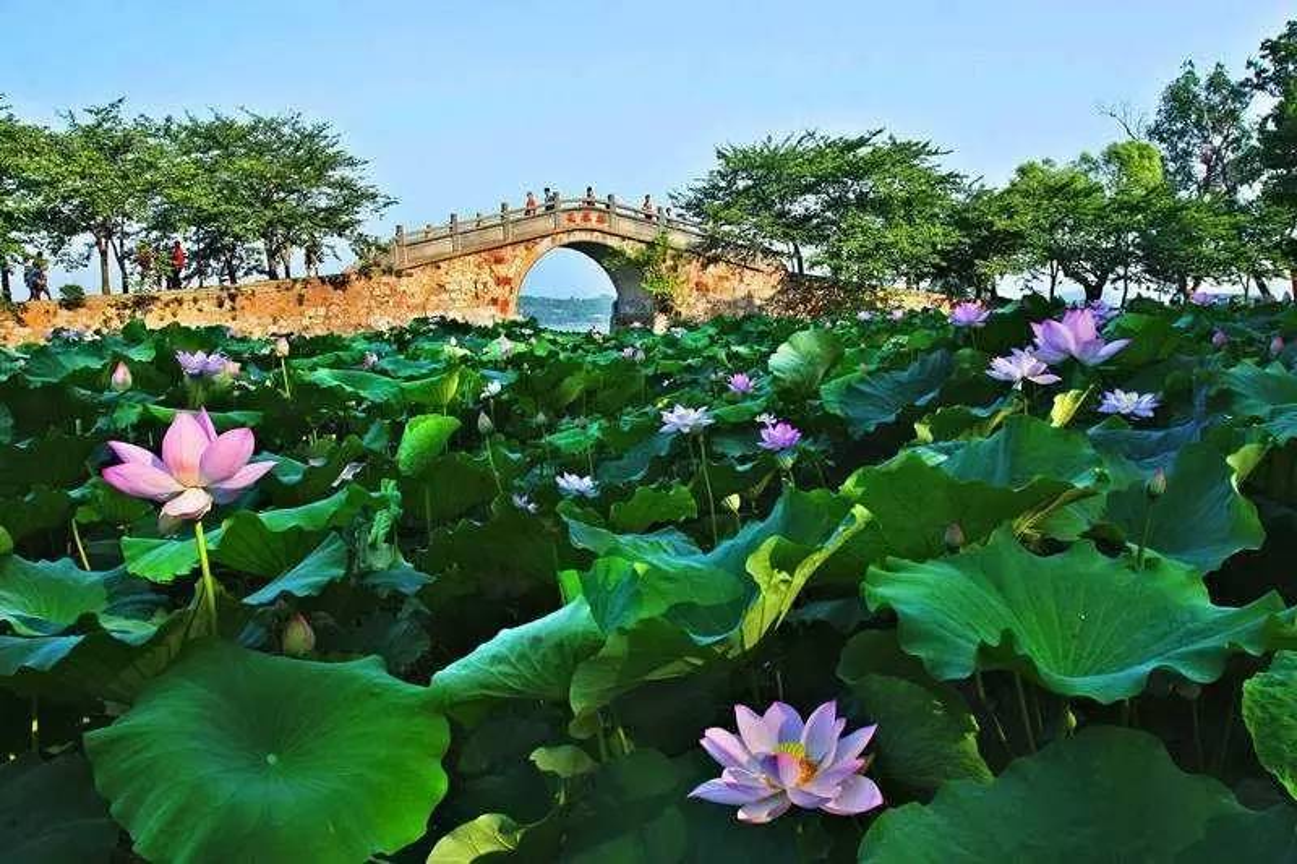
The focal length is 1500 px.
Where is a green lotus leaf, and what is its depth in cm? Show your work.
Pixel: (1062, 618)
Opposite edges: (864, 595), (1263, 634)
Span in the image = √((1263 - 864)² + (634 - 595)²) = 401 px
Real span ≈ 46.5 cm
Depth = focal length × real span / span in the image = 1500 × 46.5 / 401 = 173.9 cm
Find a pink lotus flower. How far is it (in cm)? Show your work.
Pixel: (790, 764)
Opposite edges: (702, 748), (866, 765)
Span in the image = √((866 - 702)² + (765 - 748)²) = 165 px
Real span ≈ 18.7 cm
Depth = focal length × real span / span in the image = 1500 × 18.7 / 165 = 170.0 cm
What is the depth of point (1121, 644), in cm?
173.6
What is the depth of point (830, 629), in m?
1.767
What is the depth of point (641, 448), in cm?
210.5
